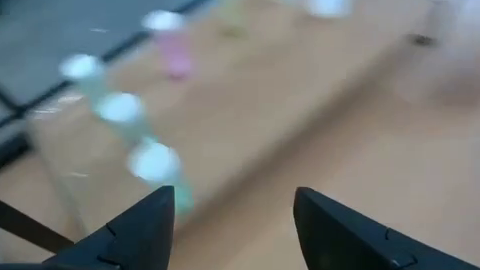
Question: In the left-right direction, how far is the pink bottle at (x=163, y=22) from the fingers, in m? Number only. Count right as positive.
Answer: -0.048

Question: Along the gripper's forward direction, how far do the fingertips have left to the pink bottle at (x=163, y=22), in m? Number only.
Answer: 0.211

Question: camera view, up or down, to get the fingers pointed at the pink bottle at (x=163, y=22)
Answer: up

